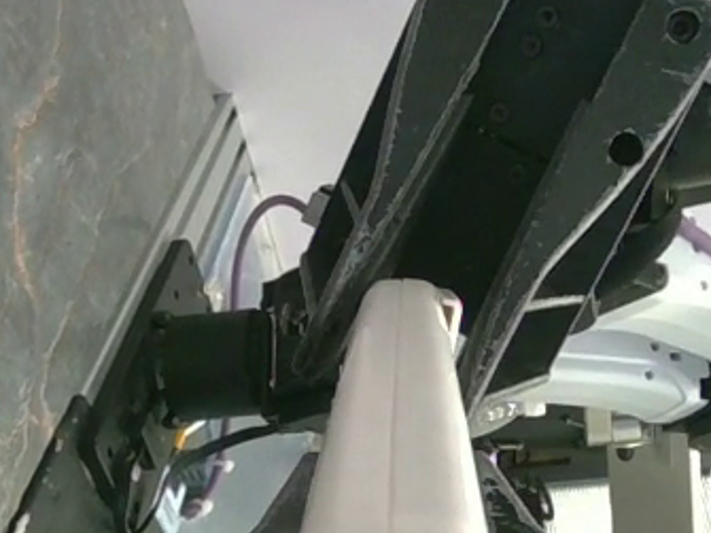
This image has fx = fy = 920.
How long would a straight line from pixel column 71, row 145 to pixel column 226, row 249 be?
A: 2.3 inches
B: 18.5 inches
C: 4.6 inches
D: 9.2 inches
D
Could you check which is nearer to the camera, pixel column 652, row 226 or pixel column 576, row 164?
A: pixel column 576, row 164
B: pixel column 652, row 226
A
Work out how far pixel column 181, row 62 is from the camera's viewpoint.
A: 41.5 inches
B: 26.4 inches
B
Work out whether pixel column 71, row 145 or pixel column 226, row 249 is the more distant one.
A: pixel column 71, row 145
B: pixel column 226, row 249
B
